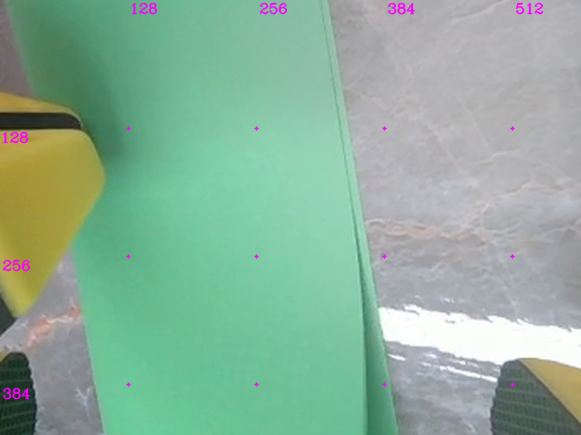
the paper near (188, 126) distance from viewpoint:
14.9 centimeters
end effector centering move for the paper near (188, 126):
1.7 centimeters left, 1.0 centimeters up
